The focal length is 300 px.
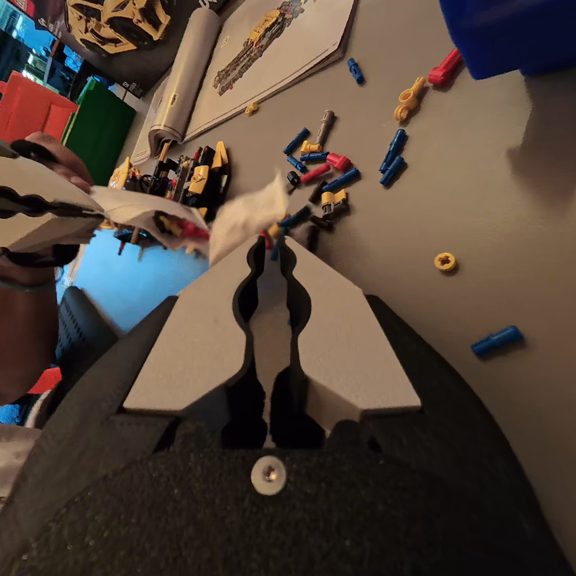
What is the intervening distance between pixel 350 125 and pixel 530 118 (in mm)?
97

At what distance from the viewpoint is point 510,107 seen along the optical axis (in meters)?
0.128

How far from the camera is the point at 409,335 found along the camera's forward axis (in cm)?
8.4

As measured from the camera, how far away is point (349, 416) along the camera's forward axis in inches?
2.61

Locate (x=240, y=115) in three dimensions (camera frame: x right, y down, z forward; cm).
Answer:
(-5.1, -18.2, 30.0)

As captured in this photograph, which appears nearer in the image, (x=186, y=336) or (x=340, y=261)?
(x=186, y=336)

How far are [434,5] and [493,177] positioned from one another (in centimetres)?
12.5

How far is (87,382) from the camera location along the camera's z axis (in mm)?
68

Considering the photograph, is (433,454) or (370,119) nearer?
(433,454)

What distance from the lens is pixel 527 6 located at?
0.086 metres

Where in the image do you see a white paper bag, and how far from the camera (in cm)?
(150, 210), 17.8 cm

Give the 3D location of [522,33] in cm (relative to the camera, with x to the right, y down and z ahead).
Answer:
(7.4, -8.1, 9.3)

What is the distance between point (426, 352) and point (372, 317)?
0.053 feet

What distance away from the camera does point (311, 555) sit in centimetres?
4.4

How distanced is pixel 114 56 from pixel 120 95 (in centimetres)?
43.8

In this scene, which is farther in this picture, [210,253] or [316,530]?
[210,253]

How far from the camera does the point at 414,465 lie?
0.057 meters

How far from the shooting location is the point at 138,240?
385 millimetres
